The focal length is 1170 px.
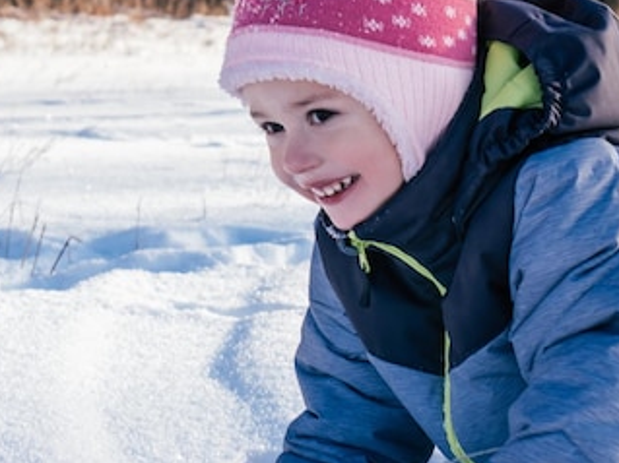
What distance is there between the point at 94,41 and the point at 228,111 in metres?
5.43

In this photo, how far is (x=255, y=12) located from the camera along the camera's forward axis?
5.51 feet

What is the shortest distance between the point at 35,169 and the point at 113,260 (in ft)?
4.78

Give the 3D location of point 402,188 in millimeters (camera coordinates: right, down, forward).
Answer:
(124, -57, 1558)

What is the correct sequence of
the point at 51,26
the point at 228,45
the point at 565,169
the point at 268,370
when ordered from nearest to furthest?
the point at 565,169 < the point at 228,45 < the point at 268,370 < the point at 51,26

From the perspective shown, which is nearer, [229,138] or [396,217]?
[396,217]

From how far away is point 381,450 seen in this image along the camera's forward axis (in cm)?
181

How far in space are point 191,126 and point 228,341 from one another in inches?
151

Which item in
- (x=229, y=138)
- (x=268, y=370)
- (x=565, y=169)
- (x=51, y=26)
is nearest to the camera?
(x=565, y=169)

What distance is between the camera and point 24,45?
36.3 ft

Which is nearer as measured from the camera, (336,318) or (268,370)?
(336,318)

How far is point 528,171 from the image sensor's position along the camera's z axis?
145 centimetres

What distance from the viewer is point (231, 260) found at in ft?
10.9

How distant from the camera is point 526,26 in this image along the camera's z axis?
1.56 metres

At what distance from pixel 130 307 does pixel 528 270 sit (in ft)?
5.19

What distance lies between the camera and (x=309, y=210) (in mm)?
4020

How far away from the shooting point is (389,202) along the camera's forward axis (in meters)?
1.55

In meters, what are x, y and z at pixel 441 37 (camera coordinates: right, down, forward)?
(0.18, -0.27, 1.62)

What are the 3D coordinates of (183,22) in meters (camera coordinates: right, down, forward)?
(-1.73, -2.88, 16.03)

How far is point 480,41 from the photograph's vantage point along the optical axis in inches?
65.7

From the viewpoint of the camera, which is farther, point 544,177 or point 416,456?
point 416,456

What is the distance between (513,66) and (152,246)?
2.09 meters

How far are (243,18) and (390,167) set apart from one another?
1.09 feet
